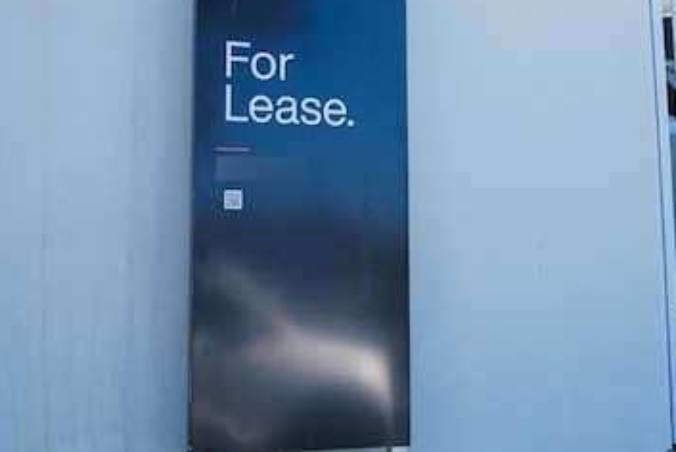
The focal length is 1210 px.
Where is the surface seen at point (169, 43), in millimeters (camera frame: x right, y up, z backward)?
(-611, 669, -4430)

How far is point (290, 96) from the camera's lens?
434cm

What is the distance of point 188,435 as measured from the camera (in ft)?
14.0

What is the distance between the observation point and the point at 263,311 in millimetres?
4275

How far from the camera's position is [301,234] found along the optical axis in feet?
14.2

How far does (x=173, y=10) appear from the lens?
4441mm

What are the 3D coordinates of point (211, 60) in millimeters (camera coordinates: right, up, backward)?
(-442, 585, -4272)

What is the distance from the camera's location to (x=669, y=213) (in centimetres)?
504

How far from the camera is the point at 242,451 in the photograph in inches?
167

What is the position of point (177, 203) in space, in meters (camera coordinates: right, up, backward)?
(-0.57, 0.08, -4.41)

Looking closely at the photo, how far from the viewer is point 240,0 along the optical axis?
4.32 meters

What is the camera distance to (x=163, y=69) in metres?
4.41
